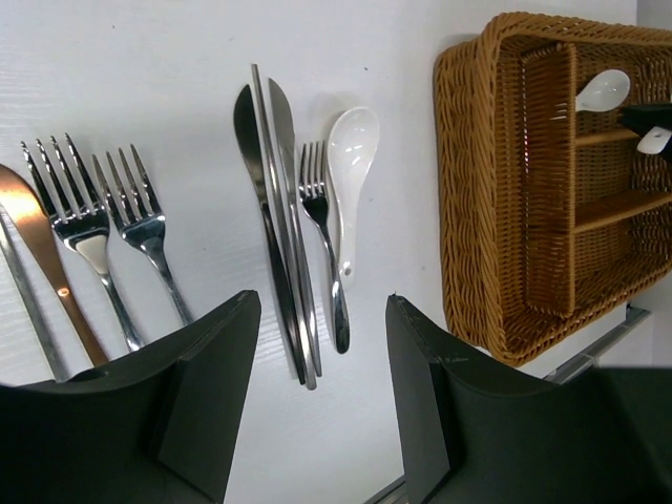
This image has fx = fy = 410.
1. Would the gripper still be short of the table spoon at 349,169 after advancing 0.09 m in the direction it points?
yes
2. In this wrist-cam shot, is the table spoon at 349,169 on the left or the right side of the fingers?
right
